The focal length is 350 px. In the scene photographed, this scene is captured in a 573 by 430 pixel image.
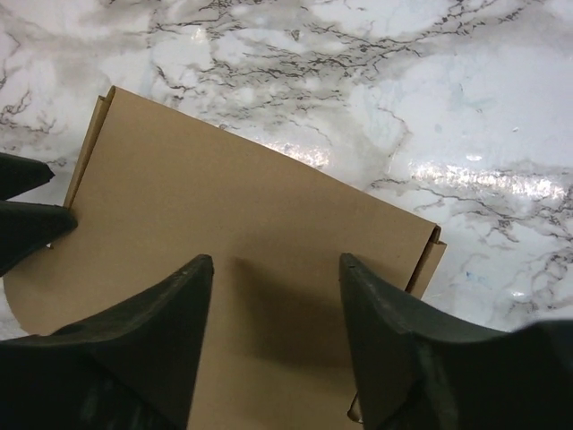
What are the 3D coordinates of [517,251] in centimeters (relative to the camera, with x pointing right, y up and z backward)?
(12.1, -1.8, -18.4)

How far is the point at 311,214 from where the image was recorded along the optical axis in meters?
0.157

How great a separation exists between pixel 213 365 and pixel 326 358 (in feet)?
0.177

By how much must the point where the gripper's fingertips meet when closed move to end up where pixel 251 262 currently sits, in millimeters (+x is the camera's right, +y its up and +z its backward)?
(-11, -1, -13)

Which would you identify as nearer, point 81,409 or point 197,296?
point 81,409

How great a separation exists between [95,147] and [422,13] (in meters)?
0.191

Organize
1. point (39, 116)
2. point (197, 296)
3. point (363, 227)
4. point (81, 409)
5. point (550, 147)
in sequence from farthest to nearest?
point (39, 116) → point (550, 147) → point (363, 227) → point (197, 296) → point (81, 409)

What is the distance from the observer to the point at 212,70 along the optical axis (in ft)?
0.726

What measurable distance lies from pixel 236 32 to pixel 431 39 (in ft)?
0.378

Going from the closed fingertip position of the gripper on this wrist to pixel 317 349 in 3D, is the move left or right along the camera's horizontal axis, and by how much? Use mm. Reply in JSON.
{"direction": "right", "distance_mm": 19}

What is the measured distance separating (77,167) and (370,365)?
0.176m

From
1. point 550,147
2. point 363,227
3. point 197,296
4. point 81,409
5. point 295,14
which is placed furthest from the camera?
point 295,14

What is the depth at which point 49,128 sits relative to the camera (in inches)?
9.90

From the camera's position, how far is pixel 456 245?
191mm

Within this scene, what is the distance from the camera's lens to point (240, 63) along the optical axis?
21.7 centimetres

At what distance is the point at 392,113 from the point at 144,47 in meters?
0.167

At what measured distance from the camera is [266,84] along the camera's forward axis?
21.4cm

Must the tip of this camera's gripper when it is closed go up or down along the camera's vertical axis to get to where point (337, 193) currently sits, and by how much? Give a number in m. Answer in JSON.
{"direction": "up", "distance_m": 0.030}

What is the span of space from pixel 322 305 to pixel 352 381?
0.113 feet

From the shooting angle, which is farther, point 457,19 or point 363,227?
point 457,19

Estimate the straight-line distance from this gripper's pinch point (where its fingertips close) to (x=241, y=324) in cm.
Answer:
3.7

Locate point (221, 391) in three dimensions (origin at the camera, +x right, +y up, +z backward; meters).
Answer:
(-0.032, -0.083, -0.165)

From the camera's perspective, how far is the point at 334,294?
0.154 meters

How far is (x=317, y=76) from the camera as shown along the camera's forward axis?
20.6 cm

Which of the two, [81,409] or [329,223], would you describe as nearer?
[81,409]

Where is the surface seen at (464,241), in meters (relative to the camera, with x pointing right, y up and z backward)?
(0.095, -0.013, -0.190)

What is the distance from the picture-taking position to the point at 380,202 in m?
0.150
